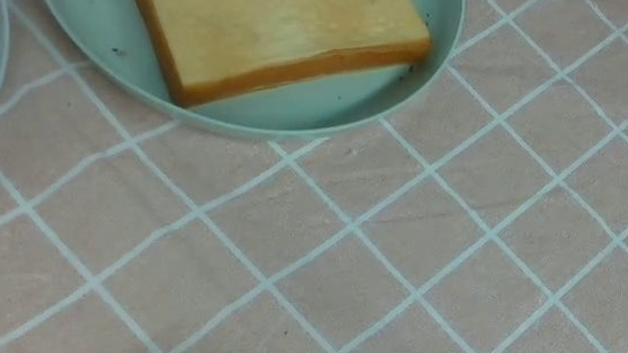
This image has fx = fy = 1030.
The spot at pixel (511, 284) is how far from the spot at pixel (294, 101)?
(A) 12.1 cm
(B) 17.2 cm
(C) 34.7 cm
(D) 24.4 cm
A
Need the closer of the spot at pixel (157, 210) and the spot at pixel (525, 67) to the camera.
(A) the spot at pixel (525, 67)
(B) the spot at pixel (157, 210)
B
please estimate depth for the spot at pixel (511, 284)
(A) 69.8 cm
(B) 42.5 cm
B
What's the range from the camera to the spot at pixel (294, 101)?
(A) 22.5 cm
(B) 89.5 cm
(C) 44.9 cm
C
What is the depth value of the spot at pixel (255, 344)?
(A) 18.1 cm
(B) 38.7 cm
B
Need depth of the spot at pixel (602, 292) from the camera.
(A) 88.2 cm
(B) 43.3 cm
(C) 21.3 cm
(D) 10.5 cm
B
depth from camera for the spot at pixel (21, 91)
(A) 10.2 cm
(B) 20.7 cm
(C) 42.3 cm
C
